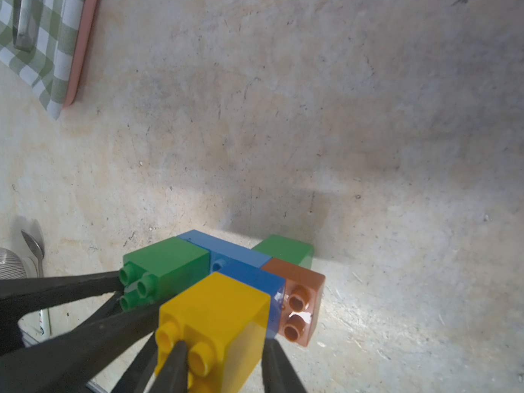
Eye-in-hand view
(1) How big is the sideways gap from the hand to the yellow brick at [217, 315], and which way?
Solution: left 0.5 cm
(2) How much approach distance remains between the fingertips and the green brick at [162, 268]?
Solution: 3.3 cm
(3) Please give the three-axis offset from the jaws to the orange-brown brick at [303, 281].
Solution: right 3.4 cm, up 0.2 cm and forward 3.0 cm
(4) For a straight-on approach to the green brick at [162, 268], what lateral and vertical repositioning does the gripper need first?
Solution: left 3.3 cm and up 0.6 cm
